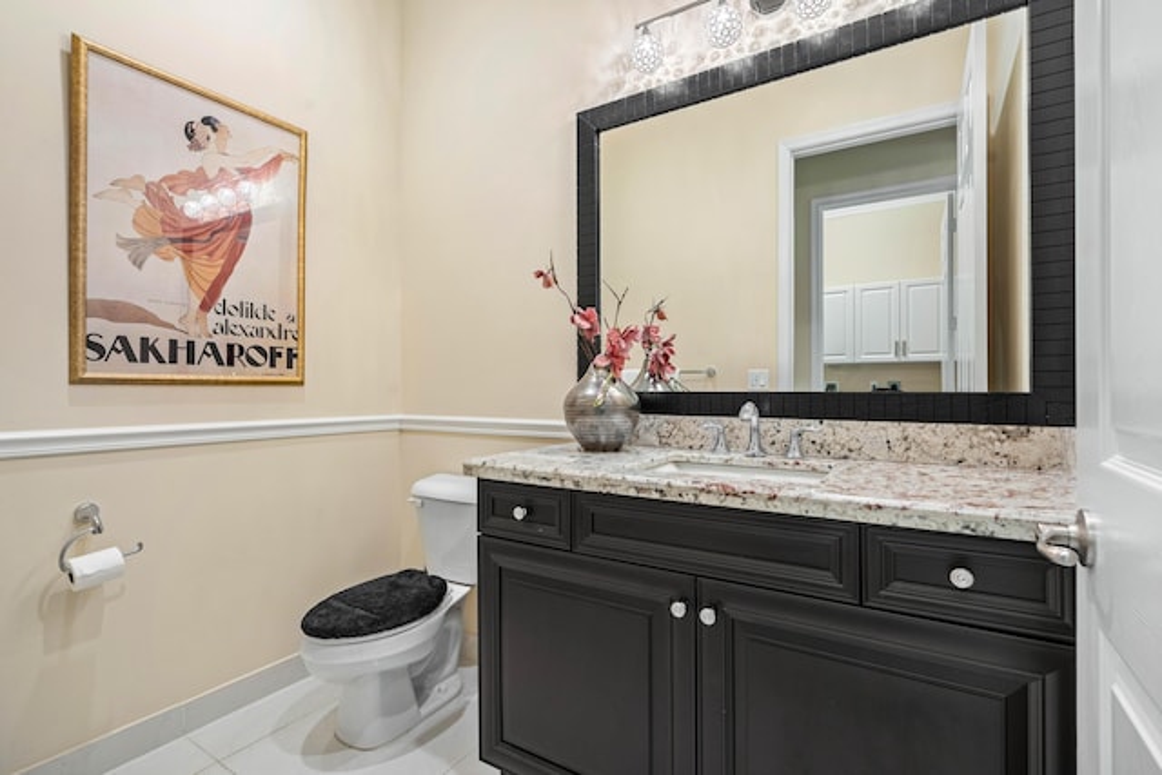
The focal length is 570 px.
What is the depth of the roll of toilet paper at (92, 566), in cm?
149.6
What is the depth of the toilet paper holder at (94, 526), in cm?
156.7
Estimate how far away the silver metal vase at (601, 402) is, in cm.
162.6
